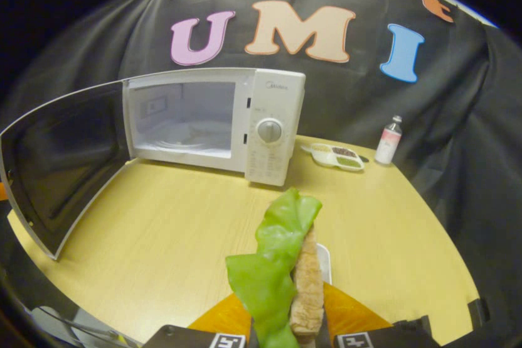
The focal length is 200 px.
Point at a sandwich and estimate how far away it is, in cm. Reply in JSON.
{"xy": [309, 282], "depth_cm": 10.5}
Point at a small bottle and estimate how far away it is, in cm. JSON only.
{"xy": [389, 141], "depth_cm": 56.3}
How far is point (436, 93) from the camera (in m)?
0.50
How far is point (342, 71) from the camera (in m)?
0.54
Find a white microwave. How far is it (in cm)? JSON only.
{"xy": [270, 125], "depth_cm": 31.6}
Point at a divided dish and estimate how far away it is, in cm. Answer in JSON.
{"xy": [337, 156], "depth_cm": 59.0}
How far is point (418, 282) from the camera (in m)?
0.25
